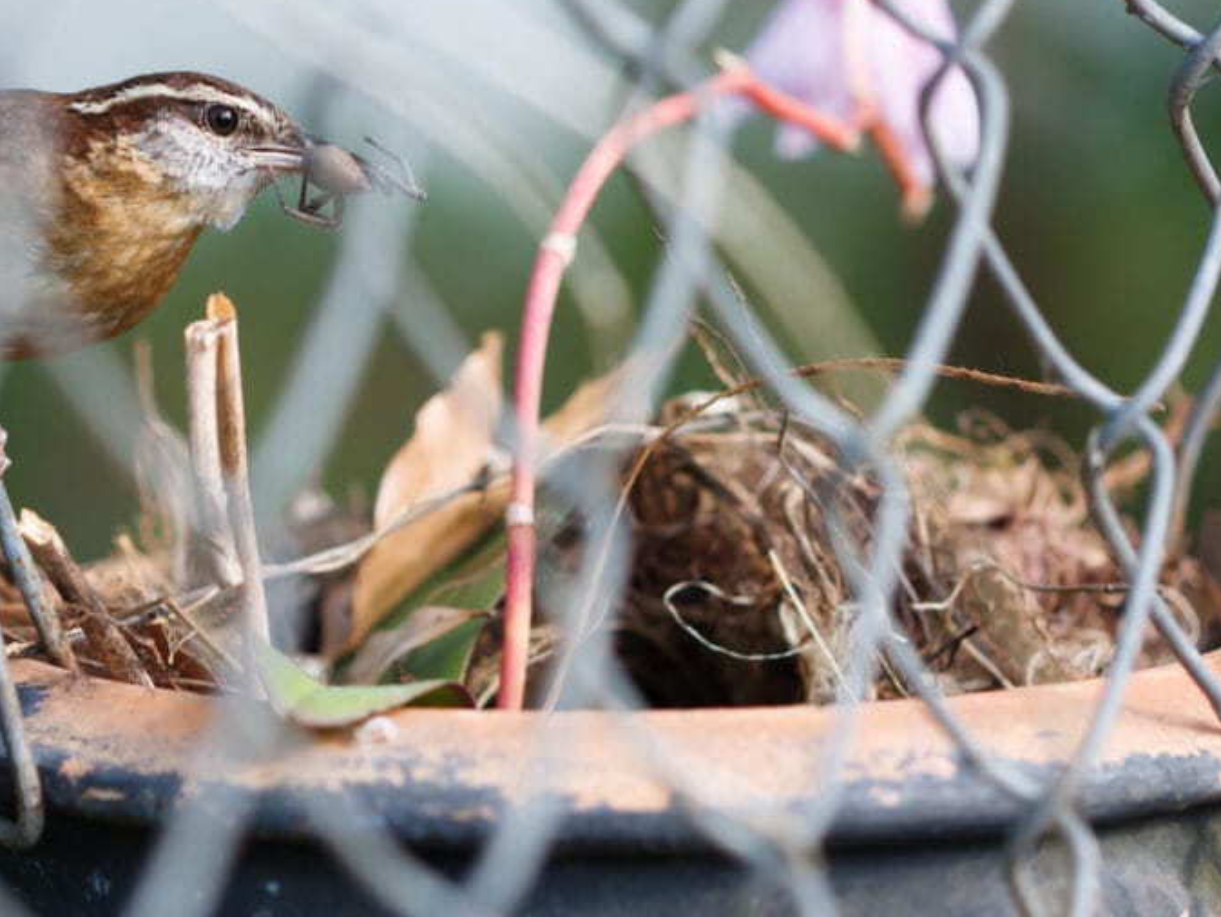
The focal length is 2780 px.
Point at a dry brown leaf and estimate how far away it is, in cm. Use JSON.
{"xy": [451, 468], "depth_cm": 46.6}
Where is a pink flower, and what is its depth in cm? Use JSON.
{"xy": [872, 48], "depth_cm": 50.6}
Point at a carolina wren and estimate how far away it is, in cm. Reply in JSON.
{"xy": [60, 182], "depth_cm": 48.6}
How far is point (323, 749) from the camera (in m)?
0.354
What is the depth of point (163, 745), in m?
0.359
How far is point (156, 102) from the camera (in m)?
0.503
